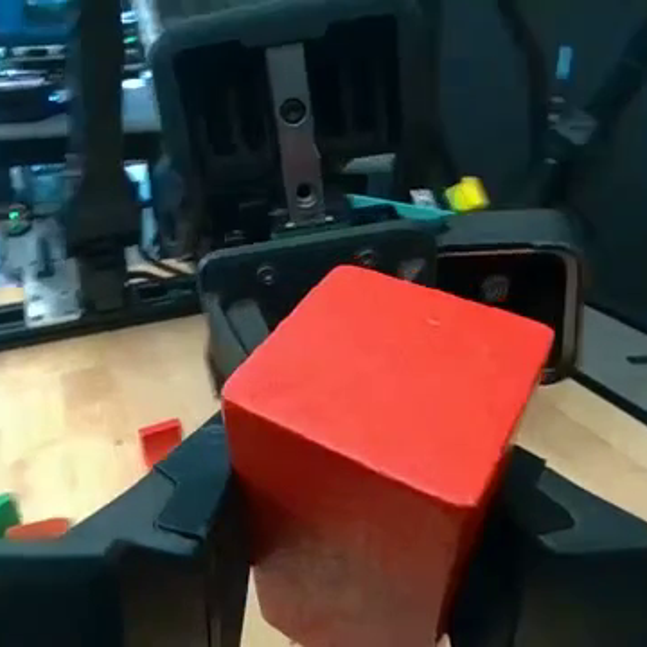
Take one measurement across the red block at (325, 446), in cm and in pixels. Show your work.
Physical size ≈ 3.1 cm
Endpoints: (224, 407), (485, 509)
Size in pixels = √((485 − 224)² + (509 − 407)²) = 280 px
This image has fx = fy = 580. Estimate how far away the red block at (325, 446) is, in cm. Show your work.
Distance = focal length × physical size / size in pixels = 580 × 3.1 / 280 = 6.4 cm
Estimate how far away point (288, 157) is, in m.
0.15
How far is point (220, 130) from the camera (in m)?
0.15
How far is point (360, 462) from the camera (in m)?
0.06
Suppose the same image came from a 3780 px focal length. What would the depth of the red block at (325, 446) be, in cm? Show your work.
Distance = focal length × physical size / size in pixels = 3780 × 3.1 / 280 = 41.9 cm
